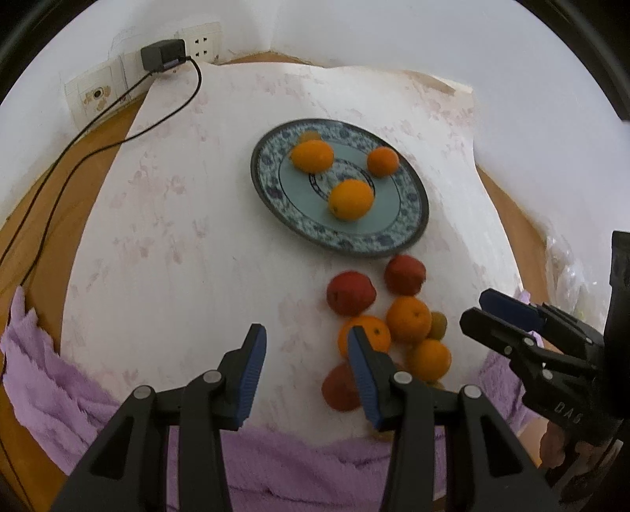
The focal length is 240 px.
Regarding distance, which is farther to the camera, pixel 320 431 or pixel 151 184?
pixel 151 184

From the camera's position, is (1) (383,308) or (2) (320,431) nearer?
(2) (320,431)

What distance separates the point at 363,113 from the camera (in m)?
0.301

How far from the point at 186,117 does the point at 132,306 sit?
0.227 m

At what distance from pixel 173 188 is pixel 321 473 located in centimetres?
24.9

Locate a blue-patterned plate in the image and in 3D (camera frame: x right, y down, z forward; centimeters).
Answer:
[409, 221], at (9.9, -4.5, 21.2)

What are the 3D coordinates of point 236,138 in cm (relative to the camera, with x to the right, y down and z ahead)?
(-7.4, -14.1, 22.4)

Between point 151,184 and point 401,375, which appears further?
point 151,184

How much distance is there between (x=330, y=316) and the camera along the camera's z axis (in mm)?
171

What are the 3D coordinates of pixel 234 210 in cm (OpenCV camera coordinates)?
(-5.8, -4.8, 18.8)

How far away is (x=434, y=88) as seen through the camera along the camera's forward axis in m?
0.272

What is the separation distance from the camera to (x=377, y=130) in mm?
287

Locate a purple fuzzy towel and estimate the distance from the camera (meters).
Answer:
(295, 465), 0.112 meters

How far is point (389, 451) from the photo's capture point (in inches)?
4.89

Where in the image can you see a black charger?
[163,55]

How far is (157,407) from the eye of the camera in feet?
0.198

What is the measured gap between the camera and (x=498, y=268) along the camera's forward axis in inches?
9.37

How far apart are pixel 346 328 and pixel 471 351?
14.5cm

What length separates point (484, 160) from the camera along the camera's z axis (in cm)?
32.0

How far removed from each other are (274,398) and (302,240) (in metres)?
0.120
